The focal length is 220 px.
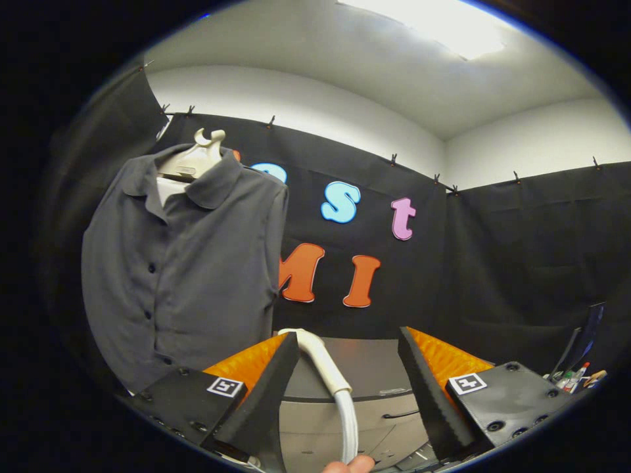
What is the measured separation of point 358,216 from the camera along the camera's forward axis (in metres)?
1.136

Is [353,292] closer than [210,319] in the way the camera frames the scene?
No

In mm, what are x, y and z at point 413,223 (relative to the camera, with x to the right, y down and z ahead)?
(596, -100, 1217)

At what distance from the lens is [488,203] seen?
1046 mm

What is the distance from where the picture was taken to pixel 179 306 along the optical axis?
29.0cm

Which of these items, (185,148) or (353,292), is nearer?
(185,148)

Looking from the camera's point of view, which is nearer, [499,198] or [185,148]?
[185,148]

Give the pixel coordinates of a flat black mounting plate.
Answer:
[509, 393]

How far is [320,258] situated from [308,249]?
0.075 meters

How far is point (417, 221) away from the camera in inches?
48.38

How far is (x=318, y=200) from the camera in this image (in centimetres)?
111.1

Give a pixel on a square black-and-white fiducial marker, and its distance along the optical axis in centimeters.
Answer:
(225, 386), 6.3 centimeters

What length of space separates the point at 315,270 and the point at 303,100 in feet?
6.632

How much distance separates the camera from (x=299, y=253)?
1029 mm

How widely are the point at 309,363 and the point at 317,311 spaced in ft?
2.101

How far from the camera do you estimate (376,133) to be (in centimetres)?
201.3

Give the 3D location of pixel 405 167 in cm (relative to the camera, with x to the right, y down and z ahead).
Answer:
(60.7, -56.3, 132.9)

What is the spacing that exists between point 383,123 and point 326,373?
2613mm

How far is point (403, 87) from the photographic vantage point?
5.621 feet
